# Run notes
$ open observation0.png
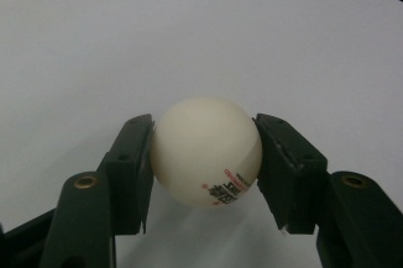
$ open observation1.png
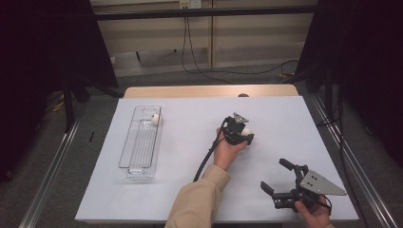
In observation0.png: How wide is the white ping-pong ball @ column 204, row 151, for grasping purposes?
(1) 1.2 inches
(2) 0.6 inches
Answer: 1
